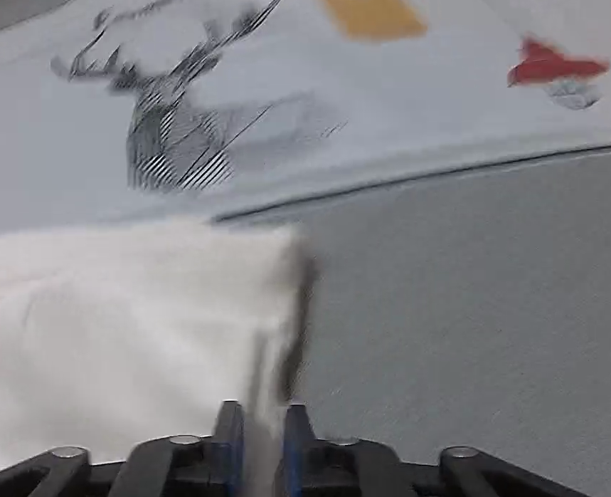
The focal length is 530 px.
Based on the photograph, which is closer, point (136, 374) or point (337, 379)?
point (136, 374)

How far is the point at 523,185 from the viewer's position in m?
0.256

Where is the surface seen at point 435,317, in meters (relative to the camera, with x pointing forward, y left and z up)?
(0.217, -0.055, -0.028)

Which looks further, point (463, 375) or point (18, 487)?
point (463, 375)

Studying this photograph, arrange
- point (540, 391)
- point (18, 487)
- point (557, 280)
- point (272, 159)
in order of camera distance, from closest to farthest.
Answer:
point (18, 487), point (540, 391), point (557, 280), point (272, 159)

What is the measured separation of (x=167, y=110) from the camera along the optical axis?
0.319m

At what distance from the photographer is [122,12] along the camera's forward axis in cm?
41.3

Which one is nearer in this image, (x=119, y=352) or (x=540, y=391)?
(x=119, y=352)

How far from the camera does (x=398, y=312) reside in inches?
8.70

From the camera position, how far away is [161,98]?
327mm

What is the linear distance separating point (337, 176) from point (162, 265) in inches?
4.44

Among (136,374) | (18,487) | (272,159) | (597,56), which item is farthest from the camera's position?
(597,56)

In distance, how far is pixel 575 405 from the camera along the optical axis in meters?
0.187

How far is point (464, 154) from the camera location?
0.271m

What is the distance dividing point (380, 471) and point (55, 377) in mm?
128

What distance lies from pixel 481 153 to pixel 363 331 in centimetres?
12.2

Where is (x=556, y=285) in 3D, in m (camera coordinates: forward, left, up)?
(0.220, -0.113, -0.015)

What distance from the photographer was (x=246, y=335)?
177 mm

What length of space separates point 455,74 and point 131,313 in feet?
0.802

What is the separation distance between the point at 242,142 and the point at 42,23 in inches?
11.73

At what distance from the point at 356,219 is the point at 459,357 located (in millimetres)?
82

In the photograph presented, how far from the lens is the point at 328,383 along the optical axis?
0.670 ft

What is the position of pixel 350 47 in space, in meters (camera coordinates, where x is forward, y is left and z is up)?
(0.338, -0.031, 0.134)
